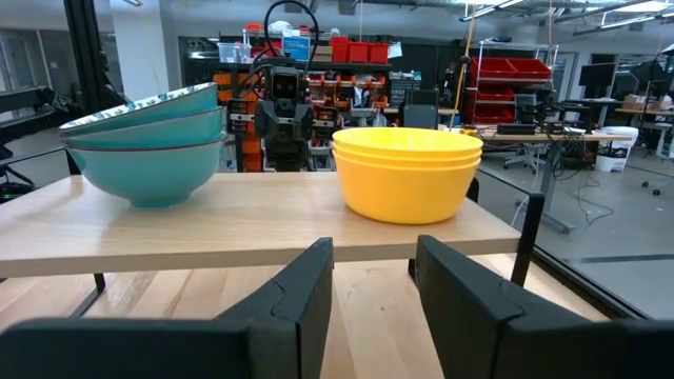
Comparing pixel <634, 118> with pixel <619, 244>, the object at greater depth is pixel <634, 118>.
Comparing pixel <457, 183> with pixel <620, 250>, the object at greater depth is pixel <620, 250>.
Comparing pixel <309, 208> with pixel <567, 144>, the object at greater depth is pixel <567, 144>.
The distance of pixel <567, 144> from pixel <619, 244> is about 0.80 m.
